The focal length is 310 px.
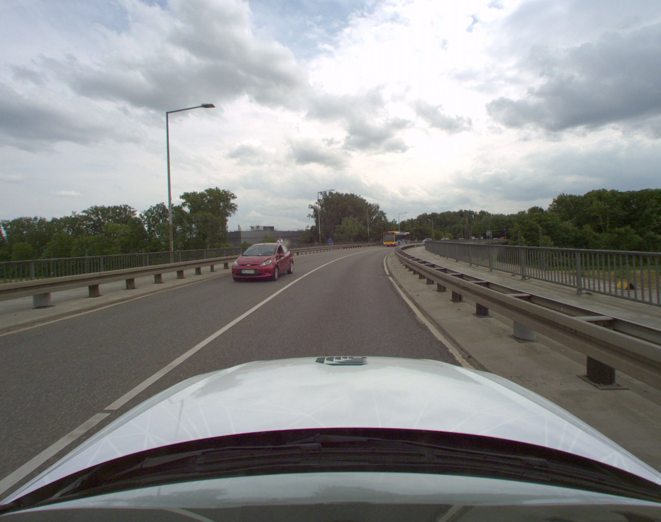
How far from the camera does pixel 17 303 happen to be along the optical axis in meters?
7.73

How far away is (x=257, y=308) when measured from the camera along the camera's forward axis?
6.96 m

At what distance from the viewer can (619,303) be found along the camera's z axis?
5745mm

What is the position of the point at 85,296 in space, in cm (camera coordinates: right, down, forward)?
(-638, 90, 841)

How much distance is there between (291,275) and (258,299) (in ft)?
17.8

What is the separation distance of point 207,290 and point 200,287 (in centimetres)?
90

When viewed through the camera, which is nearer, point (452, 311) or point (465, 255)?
point (452, 311)

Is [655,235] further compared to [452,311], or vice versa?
[655,235]

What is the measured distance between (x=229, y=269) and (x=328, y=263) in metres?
6.32

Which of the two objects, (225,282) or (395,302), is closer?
(395,302)

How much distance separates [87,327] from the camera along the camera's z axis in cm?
565

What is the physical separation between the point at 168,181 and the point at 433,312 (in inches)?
618

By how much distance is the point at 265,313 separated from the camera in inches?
257

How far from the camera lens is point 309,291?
9241mm

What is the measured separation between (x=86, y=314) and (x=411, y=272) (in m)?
10.2

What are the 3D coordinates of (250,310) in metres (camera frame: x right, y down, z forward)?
(-1.67, 1.02, 6.74)

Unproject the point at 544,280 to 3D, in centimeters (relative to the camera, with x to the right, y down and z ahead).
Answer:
(593, 54, 858)

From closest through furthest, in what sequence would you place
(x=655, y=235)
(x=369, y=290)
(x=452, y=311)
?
(x=452, y=311)
(x=369, y=290)
(x=655, y=235)

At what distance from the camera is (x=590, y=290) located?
6.86m

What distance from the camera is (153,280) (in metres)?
11.8

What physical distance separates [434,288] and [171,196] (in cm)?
1452

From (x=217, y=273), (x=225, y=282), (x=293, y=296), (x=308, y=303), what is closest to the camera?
(x=308, y=303)

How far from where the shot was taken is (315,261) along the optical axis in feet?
71.7
